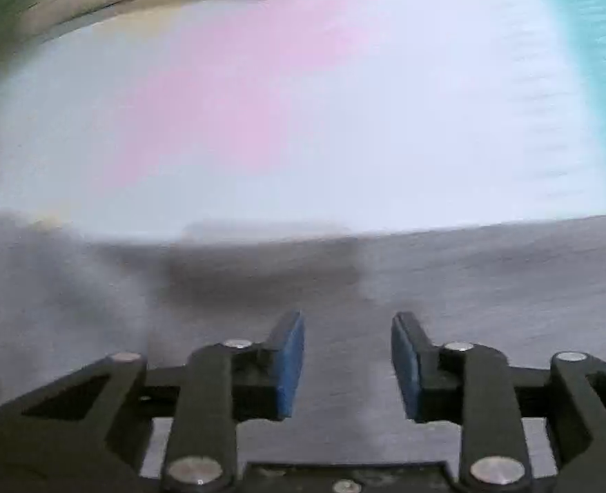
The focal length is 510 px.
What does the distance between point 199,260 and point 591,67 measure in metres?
0.35

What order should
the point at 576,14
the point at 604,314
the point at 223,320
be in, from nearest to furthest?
the point at 604,314 → the point at 223,320 → the point at 576,14

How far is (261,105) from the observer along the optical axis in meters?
0.44

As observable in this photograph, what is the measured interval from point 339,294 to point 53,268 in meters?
0.23

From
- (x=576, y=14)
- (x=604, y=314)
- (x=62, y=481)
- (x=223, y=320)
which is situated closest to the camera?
(x=62, y=481)

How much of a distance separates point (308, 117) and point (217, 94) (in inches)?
4.39

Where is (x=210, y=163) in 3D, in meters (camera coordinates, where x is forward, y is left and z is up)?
(0.413, 0.076, 0.067)

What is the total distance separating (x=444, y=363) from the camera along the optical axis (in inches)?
3.79

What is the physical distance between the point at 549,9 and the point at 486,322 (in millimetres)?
350

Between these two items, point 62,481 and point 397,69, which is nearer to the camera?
point 62,481

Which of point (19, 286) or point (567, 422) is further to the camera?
point (19, 286)

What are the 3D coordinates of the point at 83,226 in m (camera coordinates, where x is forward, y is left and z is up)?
(0.409, 0.187, 0.014)

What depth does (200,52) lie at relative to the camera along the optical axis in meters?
0.54

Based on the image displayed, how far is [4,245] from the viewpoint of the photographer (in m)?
0.42

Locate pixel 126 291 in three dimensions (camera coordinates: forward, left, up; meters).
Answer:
(0.345, 0.124, -0.033)

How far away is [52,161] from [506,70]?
0.45 m

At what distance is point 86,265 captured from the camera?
14.64 inches

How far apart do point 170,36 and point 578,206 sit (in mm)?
507

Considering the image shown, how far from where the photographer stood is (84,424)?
68 mm

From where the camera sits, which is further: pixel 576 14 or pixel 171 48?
pixel 171 48

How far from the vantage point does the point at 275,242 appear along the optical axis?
0.34 m

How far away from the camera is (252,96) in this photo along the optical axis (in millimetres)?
457

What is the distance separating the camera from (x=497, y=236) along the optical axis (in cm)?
29.8
